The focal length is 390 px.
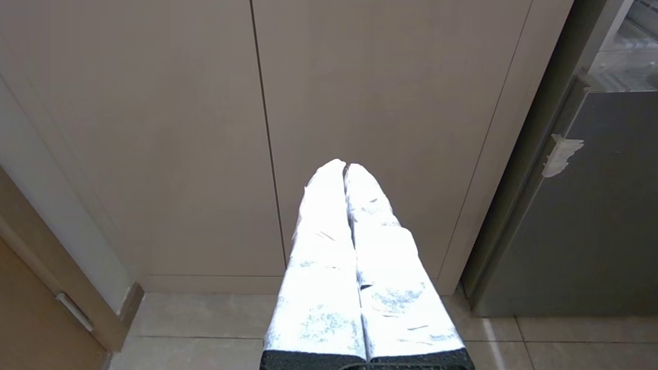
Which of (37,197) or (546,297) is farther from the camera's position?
(546,297)

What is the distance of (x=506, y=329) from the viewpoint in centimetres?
115.9

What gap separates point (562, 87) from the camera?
729 millimetres

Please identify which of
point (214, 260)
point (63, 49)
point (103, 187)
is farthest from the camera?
point (214, 260)

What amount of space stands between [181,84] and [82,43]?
176 mm

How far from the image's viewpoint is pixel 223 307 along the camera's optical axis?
3.996 feet

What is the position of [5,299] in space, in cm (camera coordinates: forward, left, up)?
(70.1, 62.2, -22.1)

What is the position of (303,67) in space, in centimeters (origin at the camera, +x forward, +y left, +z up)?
(72.0, 4.8, 21.7)

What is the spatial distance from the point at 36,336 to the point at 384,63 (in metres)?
0.91

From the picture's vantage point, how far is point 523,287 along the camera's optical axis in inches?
41.50

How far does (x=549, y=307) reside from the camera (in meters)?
1.13

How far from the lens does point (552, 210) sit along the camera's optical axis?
0.85 m

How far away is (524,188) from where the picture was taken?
0.85 m

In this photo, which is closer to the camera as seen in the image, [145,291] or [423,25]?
[423,25]

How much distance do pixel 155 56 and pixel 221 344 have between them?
831 mm

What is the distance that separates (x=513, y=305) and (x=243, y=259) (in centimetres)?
78.6

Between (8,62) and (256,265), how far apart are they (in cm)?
75.6

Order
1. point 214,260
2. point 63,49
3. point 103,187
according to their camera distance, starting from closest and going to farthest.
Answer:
point 63,49 < point 103,187 < point 214,260

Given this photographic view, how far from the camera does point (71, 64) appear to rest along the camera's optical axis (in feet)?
2.27

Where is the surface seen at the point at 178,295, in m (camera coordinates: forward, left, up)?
(1.241, 0.496, -0.365)

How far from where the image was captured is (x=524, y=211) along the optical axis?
85.4cm

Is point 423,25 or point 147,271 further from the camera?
point 147,271

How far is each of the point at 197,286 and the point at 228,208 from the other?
0.40 meters
